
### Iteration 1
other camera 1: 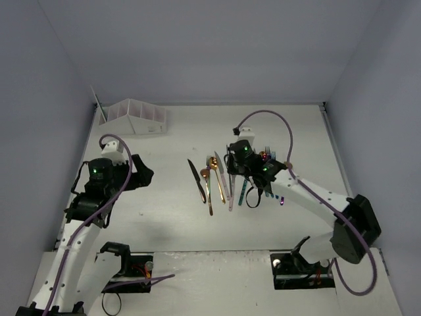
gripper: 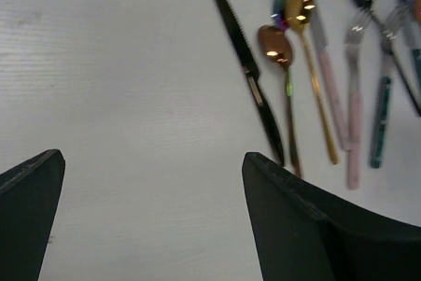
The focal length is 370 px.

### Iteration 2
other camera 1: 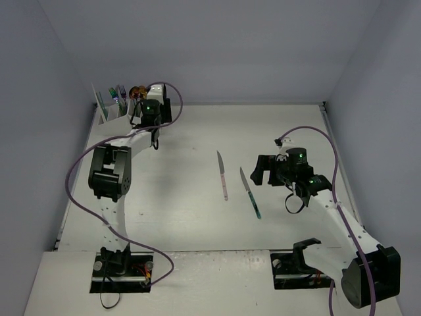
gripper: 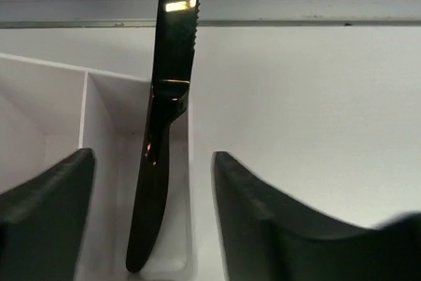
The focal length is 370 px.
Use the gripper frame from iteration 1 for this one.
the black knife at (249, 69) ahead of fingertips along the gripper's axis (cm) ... 20
